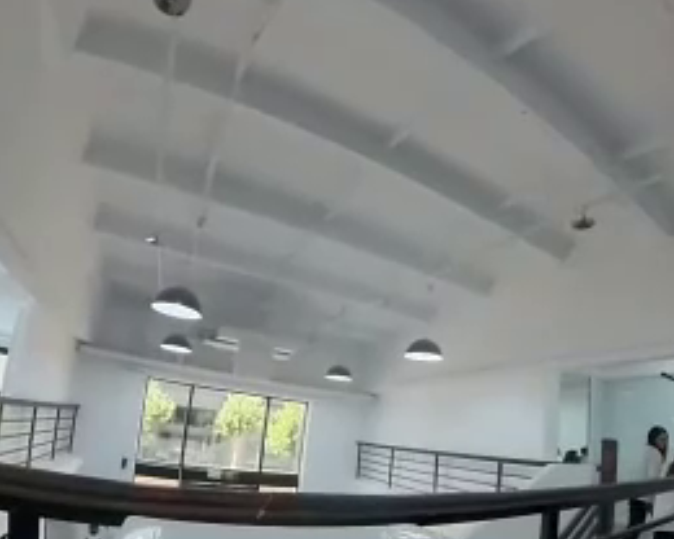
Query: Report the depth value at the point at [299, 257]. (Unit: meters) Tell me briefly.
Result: Close to 5.38 meters.
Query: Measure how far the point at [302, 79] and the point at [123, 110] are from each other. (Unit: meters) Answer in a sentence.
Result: I'd say 1.71 meters.
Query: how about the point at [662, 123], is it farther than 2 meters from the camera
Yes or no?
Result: Yes.
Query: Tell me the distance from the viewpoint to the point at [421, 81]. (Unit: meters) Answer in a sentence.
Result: Its depth is about 2.93 meters.
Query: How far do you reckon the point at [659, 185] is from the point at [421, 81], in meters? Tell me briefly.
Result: Estimated: 2.45 meters.
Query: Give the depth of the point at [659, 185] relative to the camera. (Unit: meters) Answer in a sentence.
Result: I'd estimate 3.01 meters.
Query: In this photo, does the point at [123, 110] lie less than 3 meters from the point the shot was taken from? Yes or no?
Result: No.
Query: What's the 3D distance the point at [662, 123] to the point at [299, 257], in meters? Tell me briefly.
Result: Best guess: 4.32 meters.
